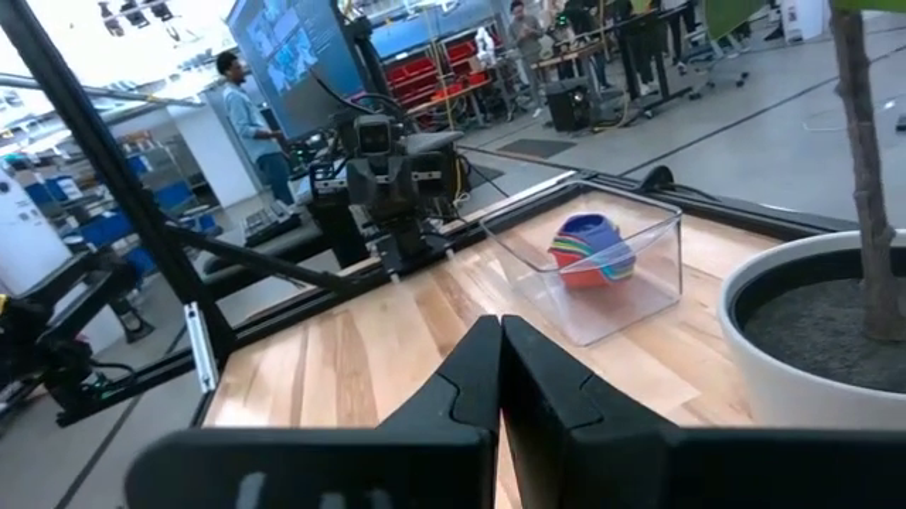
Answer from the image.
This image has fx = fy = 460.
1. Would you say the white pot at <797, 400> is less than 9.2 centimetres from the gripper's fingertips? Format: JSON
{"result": false}
